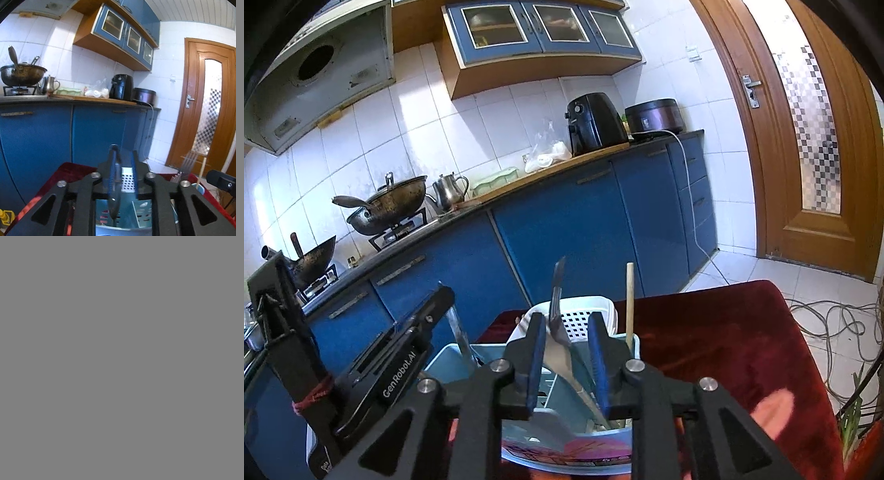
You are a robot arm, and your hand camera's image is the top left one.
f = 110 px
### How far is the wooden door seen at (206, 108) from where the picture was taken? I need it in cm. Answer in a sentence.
From the lens, the wooden door seen at (206, 108) is about 108.8 centimetres away.

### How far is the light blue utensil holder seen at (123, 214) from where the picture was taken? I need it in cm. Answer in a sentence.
From the lens, the light blue utensil holder seen at (123, 214) is about 13.5 centimetres away.

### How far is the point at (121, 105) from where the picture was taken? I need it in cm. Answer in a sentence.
From the lens, the point at (121, 105) is about 80.7 centimetres away.

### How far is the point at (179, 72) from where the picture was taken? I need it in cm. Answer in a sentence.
From the lens, the point at (179, 72) is about 128.5 centimetres away.

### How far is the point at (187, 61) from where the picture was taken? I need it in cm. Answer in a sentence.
From the lens, the point at (187, 61) is about 118.5 centimetres away.

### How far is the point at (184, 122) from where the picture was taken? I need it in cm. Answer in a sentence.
From the lens, the point at (184, 122) is about 128.2 centimetres away.

